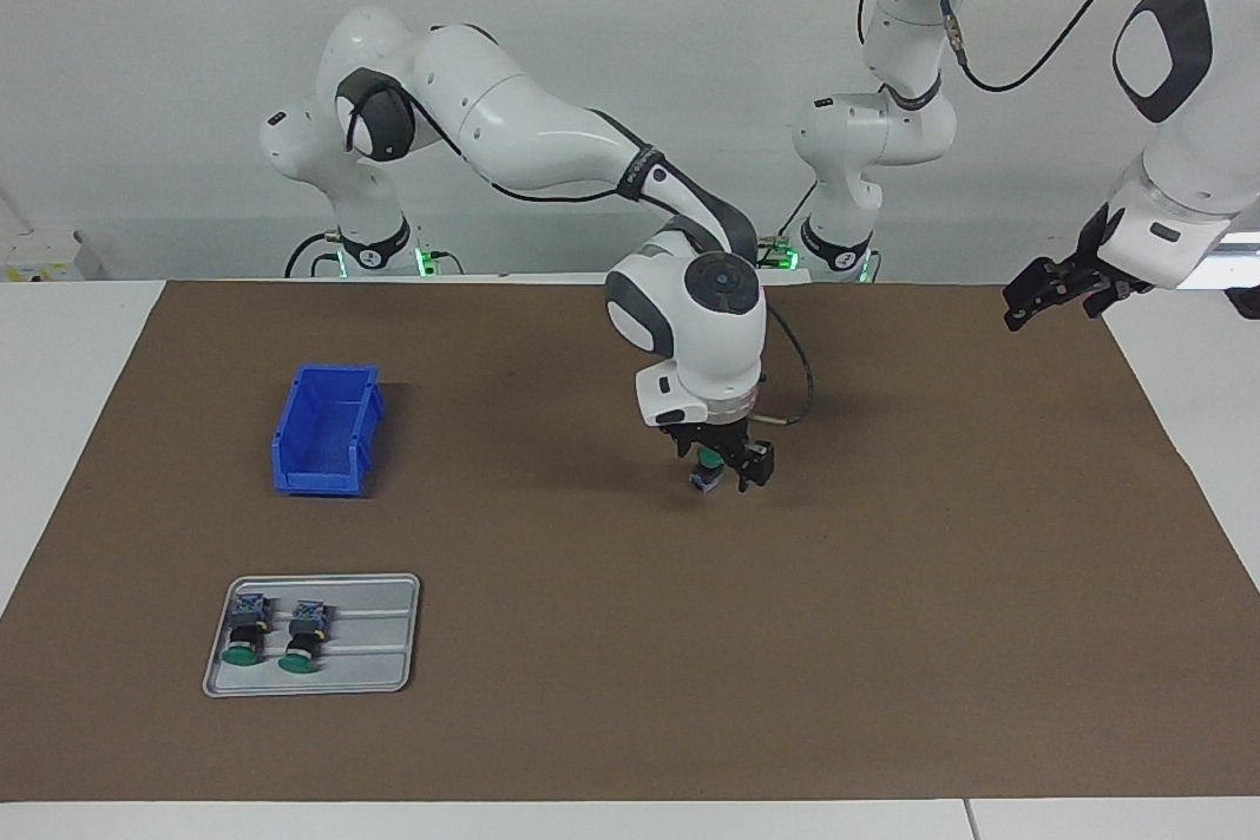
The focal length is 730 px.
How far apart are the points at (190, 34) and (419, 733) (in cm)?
147.0
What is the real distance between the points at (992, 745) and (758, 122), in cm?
138.2
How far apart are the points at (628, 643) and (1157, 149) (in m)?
0.704
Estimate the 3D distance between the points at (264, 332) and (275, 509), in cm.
33.9
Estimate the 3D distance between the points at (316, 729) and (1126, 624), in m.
0.987
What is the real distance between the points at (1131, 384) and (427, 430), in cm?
109.4
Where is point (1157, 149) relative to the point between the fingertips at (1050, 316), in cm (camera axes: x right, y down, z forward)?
-4.0, -10.2, -20.2
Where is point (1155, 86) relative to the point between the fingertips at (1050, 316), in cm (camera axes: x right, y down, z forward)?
-5.6, -14.3, -22.1
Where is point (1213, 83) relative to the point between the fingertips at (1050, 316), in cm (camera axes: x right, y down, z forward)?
-4.0, -12.9, -25.4
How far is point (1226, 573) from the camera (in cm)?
95.6
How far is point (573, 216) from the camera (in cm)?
190.2
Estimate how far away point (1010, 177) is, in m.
1.853
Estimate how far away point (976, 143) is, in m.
1.767
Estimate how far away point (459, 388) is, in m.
1.105
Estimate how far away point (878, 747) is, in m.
0.815
